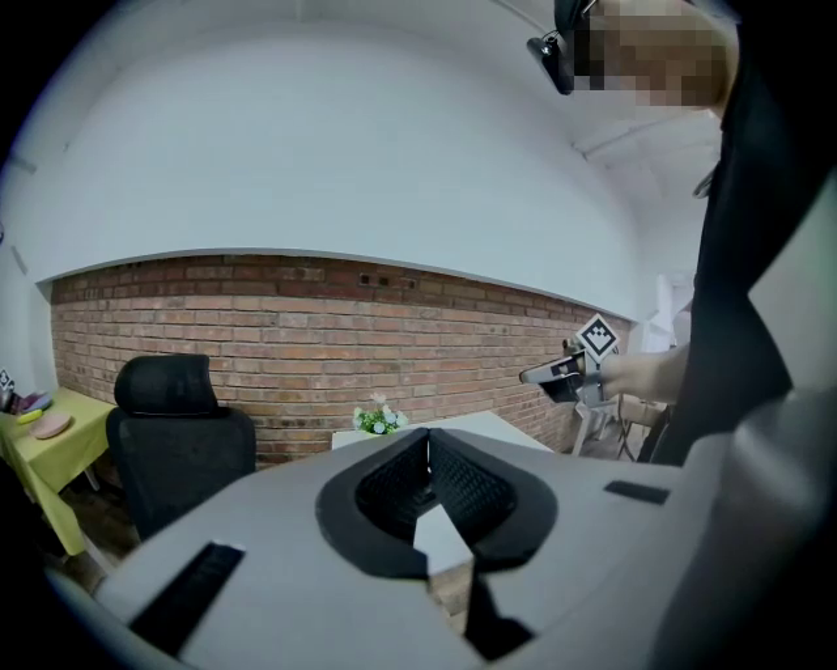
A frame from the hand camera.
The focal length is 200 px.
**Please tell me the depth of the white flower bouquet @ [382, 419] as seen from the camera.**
The white flower bouquet @ [382, 419] sits 0.62m from the camera.

